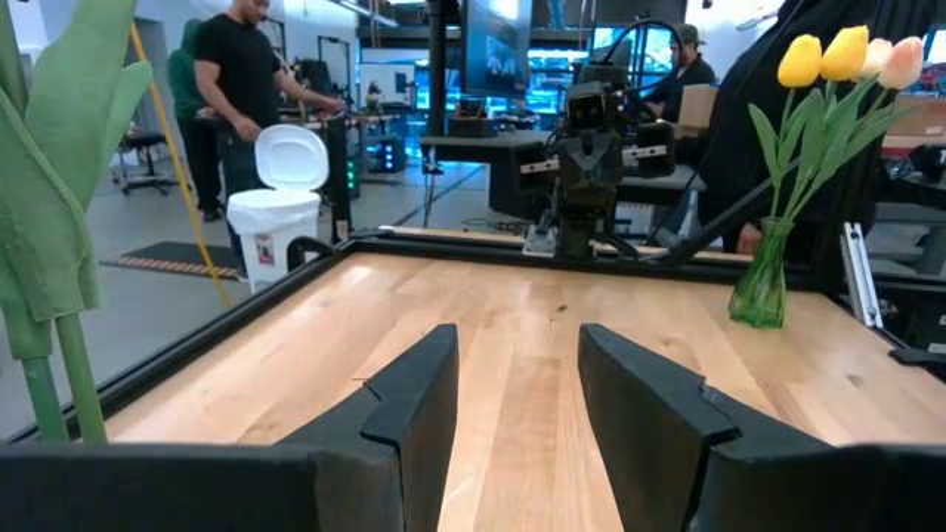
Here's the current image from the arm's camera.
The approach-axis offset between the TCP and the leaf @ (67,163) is 0.8 in.
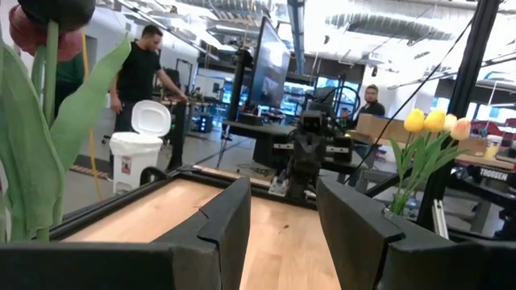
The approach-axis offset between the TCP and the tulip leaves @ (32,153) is 0.6 in.
